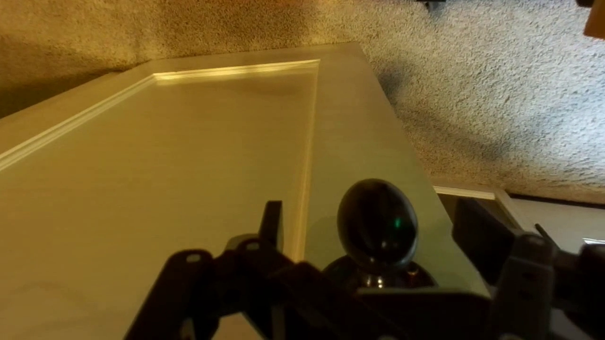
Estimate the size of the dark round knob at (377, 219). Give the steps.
Actual size ≈ 4.3 cm
Endpoints: (377, 179), (377, 273)
Apparent size = 273 - 179 = 94 px
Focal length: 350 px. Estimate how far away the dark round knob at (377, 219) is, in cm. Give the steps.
Depth = focal length * actual size / apparent size = 350 * 4.3 / 94 = 16.0 cm
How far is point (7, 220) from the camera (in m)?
0.34
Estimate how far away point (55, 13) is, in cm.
104.0
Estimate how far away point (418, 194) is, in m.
0.26
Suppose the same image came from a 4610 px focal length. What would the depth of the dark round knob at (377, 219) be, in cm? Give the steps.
Depth = focal length * actual size / apparent size = 4610 * 4.3 / 94 = 210.9 cm
